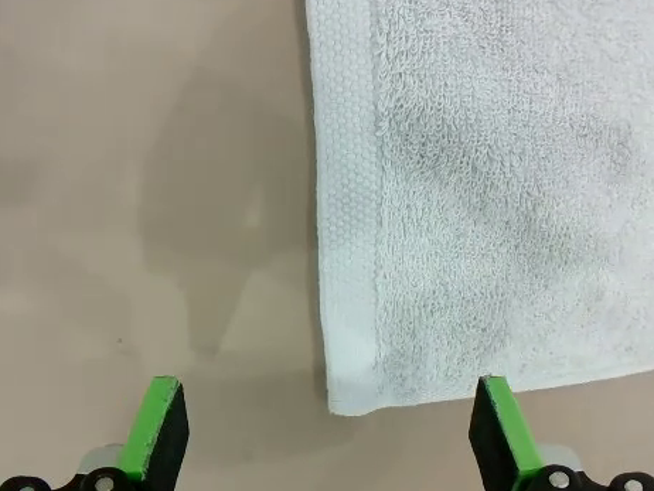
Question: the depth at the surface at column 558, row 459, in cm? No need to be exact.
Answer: 10 centimeters

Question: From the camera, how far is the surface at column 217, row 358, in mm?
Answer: 160 millimeters

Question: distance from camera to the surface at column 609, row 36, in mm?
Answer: 132 millimeters

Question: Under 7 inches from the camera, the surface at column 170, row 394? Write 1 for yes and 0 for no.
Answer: 1

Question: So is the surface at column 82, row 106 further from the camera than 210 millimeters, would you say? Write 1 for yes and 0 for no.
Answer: 0

